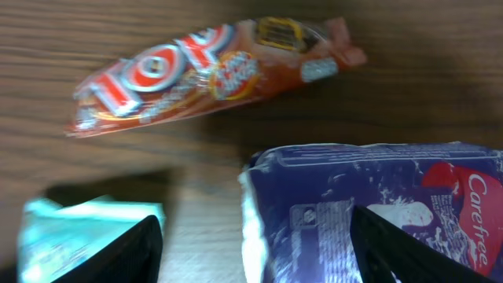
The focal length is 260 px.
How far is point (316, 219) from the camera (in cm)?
10.9
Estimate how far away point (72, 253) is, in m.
0.131
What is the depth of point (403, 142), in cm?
17.6
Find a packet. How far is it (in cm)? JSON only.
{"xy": [215, 70], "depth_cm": 14.1}
